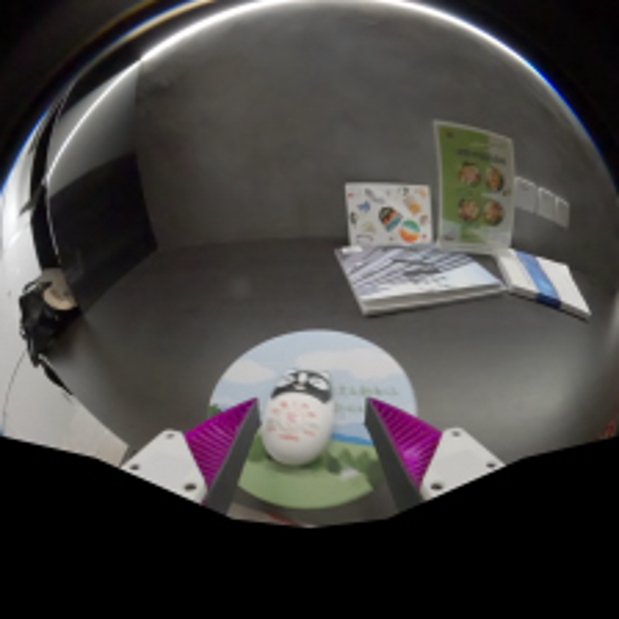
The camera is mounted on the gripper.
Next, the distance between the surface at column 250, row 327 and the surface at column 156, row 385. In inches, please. Around 7 in.
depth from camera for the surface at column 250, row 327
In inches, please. About 14 in.
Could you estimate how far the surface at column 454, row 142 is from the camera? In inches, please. I'd estimate 14 in.
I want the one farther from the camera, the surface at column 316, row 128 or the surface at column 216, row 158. The surface at column 216, row 158, I'd say.
